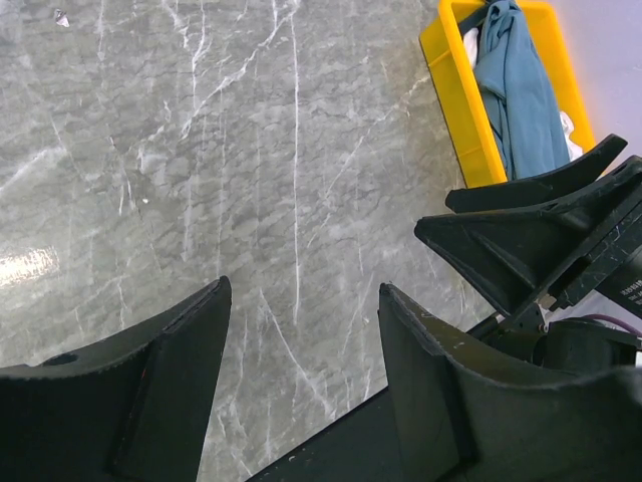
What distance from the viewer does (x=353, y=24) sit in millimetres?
469

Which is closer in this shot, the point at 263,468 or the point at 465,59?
the point at 263,468

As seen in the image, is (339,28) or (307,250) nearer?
(307,250)

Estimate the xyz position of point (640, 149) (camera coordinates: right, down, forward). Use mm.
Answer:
(455, -134, 550)

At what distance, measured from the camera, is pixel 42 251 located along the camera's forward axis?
11.41 inches

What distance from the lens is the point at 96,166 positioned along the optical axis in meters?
0.32

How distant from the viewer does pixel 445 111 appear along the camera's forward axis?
0.52 m

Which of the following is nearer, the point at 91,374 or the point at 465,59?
the point at 91,374

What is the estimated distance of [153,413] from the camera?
8.3cm

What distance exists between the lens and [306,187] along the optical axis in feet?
1.33

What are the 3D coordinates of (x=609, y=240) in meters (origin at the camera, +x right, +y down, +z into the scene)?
(0.138, -0.001, 0.185)

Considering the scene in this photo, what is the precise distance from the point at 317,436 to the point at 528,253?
266mm

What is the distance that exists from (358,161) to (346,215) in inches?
2.62

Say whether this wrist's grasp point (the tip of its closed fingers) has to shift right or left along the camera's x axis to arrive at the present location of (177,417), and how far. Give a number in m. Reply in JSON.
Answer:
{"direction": "left", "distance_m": 0.029}

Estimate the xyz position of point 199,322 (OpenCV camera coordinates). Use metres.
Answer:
(-0.034, 0.022, 0.111)

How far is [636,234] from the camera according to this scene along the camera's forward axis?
19.0cm

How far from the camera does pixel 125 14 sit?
1.125 feet

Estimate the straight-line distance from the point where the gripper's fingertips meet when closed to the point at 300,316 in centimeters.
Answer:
23.9

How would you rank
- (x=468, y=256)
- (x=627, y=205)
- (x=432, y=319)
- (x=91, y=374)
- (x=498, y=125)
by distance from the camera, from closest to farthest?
(x=91, y=374), (x=432, y=319), (x=627, y=205), (x=468, y=256), (x=498, y=125)

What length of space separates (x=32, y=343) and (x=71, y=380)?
0.937 ft

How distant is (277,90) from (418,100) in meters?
0.20

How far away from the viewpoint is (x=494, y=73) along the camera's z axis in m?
0.47

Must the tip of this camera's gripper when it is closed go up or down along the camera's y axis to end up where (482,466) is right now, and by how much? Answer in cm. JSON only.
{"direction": "down", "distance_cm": 1.8}

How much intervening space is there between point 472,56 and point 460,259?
0.38 m

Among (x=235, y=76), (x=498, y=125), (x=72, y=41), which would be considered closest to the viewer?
(x=72, y=41)

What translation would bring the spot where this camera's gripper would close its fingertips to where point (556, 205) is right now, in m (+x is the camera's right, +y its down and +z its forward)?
(0.128, -0.037, 0.051)

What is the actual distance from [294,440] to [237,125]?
30.2cm
